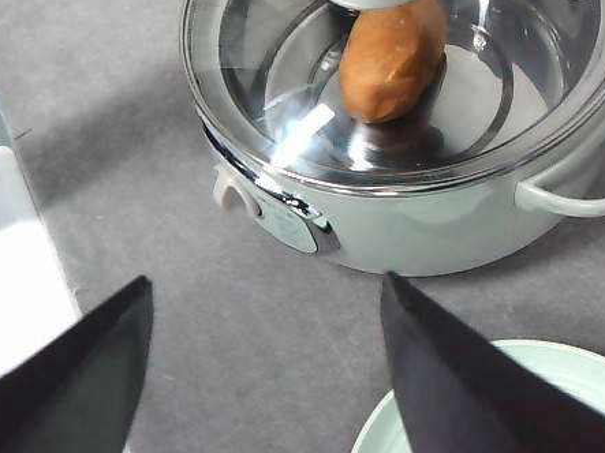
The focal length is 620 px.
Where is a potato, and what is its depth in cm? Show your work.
Location: (394, 52)
Edges: (348, 41), (435, 70)
Size in the image = √((435 − 348)² + (70 − 41)²) = 92 px
True size ≈ 5.8 cm
Distance from the camera = focal length × true size ÷ size in the image = 620 × 5.8 ÷ 92 = 39.1 cm
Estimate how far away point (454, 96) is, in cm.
41.2
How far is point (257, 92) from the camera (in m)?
0.417
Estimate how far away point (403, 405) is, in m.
0.109
